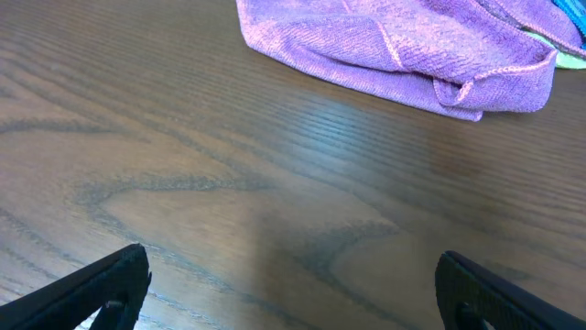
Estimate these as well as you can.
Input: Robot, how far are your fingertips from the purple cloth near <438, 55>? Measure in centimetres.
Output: about 17.0 cm
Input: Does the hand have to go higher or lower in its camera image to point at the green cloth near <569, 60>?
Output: up
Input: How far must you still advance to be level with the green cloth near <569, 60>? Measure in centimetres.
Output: about 18.1 cm
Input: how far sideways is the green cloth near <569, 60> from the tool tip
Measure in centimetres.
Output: right 22.3 cm
